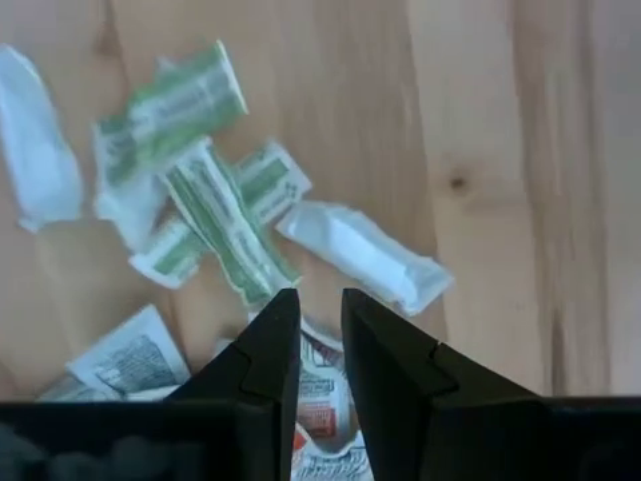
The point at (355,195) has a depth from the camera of 14.3 cm.
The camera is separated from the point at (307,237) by 14.3 cm.
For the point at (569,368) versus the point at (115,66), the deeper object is the point at (569,368).
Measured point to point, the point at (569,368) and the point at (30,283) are 19.5 cm apart.
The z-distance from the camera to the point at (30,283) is 14.0 cm.
